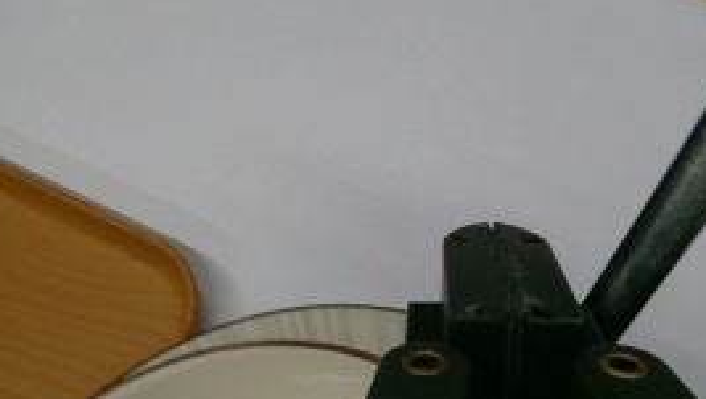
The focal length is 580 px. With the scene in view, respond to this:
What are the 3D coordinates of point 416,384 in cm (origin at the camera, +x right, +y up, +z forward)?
(0.7, -2.2, 6.6)

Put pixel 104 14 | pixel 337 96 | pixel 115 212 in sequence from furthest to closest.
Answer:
pixel 104 14, pixel 337 96, pixel 115 212

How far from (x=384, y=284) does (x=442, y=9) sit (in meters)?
0.158

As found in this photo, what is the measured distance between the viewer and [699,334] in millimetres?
175

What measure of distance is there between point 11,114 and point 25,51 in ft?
0.148

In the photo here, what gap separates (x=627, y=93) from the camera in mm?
243

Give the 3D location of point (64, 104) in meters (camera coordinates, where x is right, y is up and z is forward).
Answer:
(-0.129, 0.043, 0.283)

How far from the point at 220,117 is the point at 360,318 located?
13.9 centimetres

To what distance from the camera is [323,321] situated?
0.163 m

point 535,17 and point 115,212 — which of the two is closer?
point 115,212

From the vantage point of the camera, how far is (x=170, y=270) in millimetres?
210

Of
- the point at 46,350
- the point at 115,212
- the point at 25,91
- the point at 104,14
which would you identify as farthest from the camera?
the point at 104,14

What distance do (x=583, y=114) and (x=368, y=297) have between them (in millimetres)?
123

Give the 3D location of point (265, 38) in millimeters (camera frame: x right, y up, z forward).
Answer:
(-41, 79, 295)

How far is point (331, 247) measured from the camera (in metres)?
0.217

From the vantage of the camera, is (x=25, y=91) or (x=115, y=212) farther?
(x=25, y=91)

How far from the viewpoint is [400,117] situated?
251mm

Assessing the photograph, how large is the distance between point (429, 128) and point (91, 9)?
0.652 feet

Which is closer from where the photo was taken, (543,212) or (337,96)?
(543,212)

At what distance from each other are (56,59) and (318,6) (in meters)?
0.129

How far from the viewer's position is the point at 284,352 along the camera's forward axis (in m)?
0.116

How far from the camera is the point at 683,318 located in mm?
179

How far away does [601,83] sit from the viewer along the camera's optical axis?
248 mm
